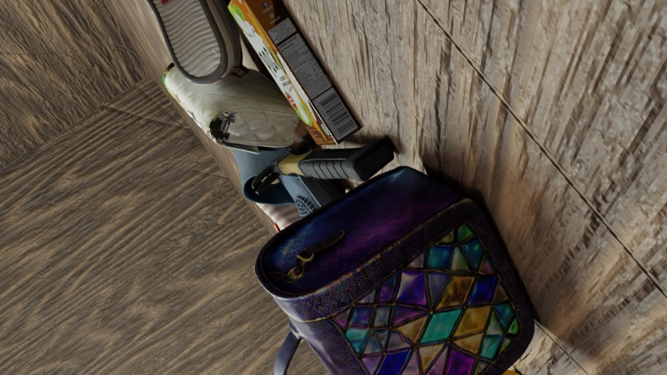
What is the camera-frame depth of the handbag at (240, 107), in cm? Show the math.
Edge pixels: (163, 74), (299, 138)
Physical size parallel to the image plane ~ 20.5 cm
Size in the image = sqrt((299 - 163)**2 + (138 - 74)**2) = 150 px
Focal length ~ 730 px
Depth = focal length * physical size / size in the image = 730 * 20.5 / 150 = 99.8 cm
